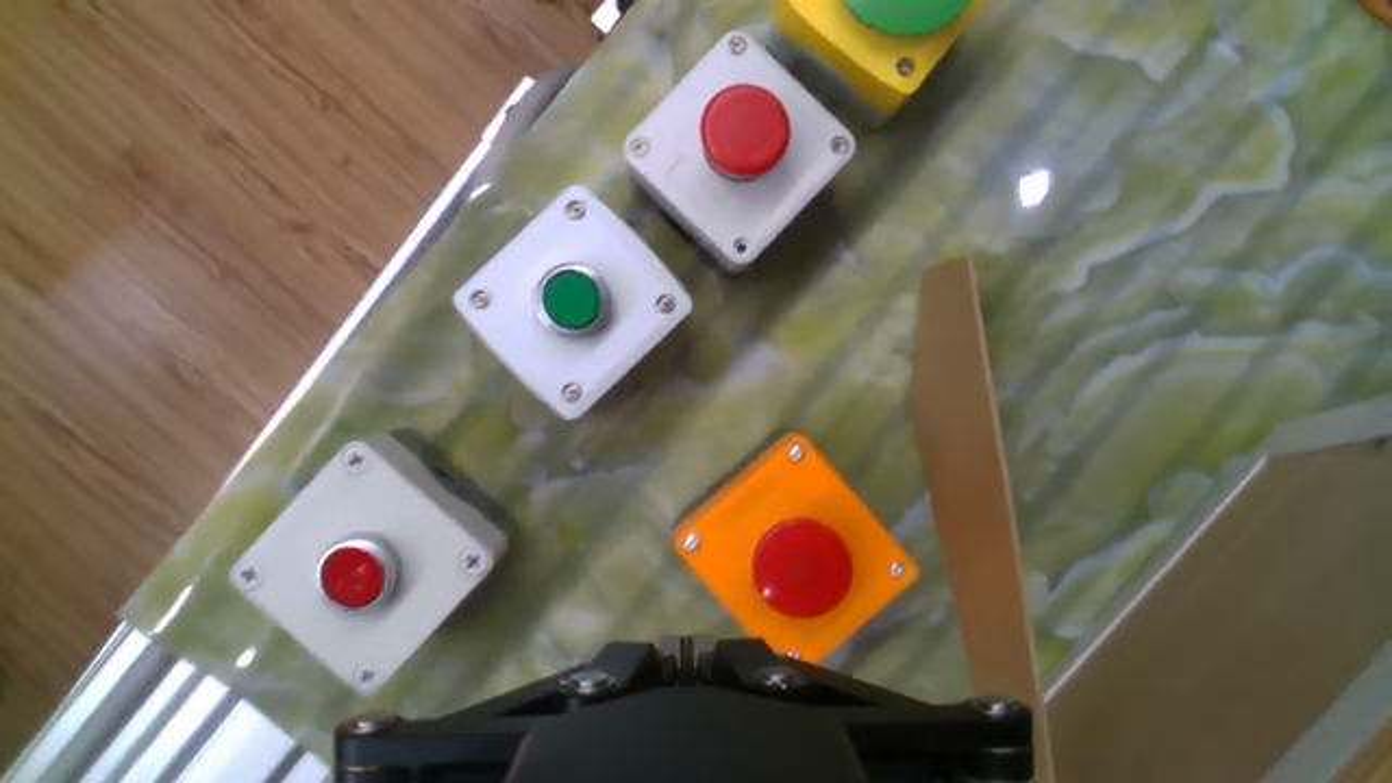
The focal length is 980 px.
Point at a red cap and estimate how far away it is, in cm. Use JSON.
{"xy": [747, 127], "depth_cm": 37.0}
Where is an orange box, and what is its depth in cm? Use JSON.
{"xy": [755, 544], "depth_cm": 40.6}
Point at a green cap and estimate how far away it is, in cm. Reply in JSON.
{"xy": [573, 296], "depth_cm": 37.8}
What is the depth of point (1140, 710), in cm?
37.0
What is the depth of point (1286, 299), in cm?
47.7
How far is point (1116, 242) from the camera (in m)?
0.47
